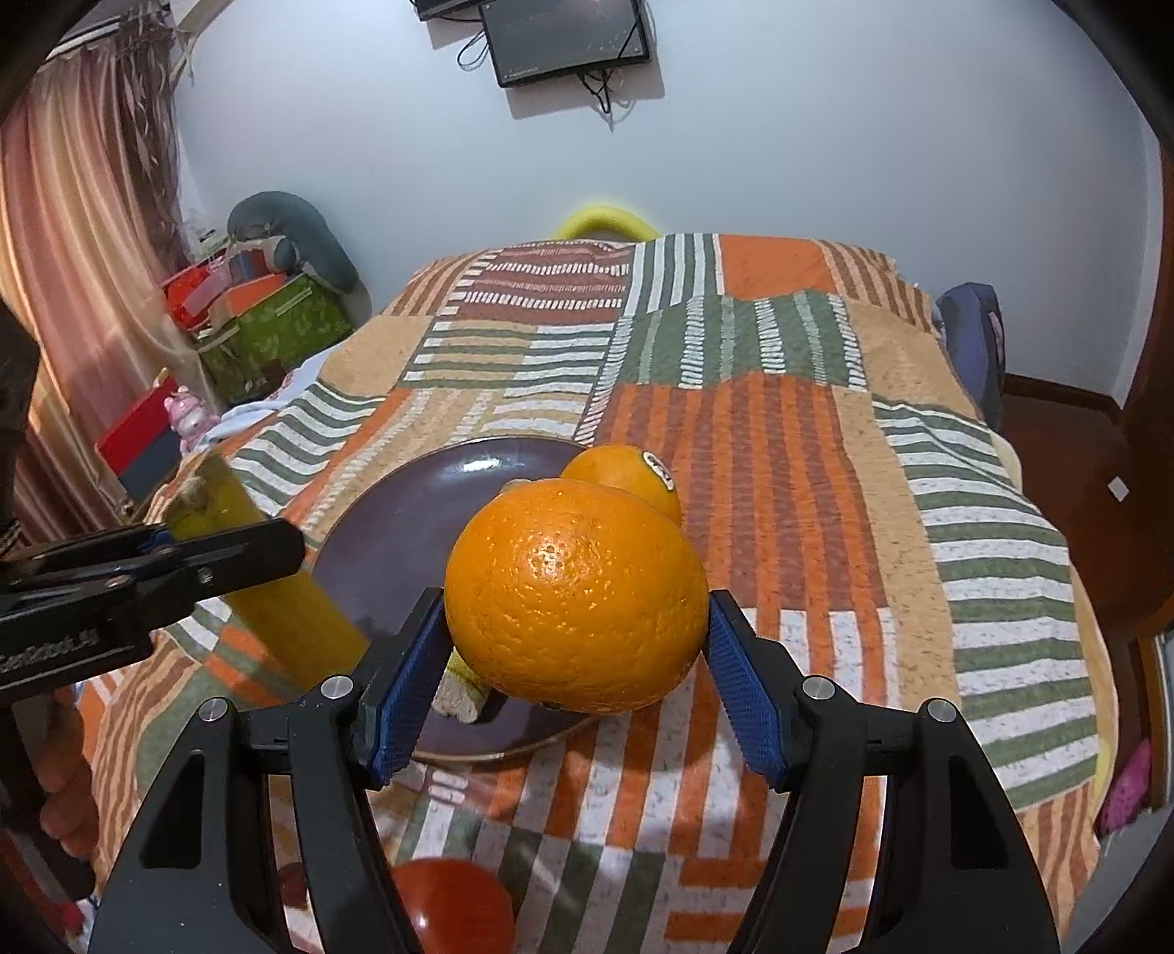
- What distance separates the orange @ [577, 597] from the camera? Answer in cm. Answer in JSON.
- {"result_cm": 8.9}
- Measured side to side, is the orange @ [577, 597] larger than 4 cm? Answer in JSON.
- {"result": true}
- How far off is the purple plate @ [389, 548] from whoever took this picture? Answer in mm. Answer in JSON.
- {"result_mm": 241}
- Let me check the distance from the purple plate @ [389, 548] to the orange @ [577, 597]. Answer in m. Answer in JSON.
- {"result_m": 0.185}
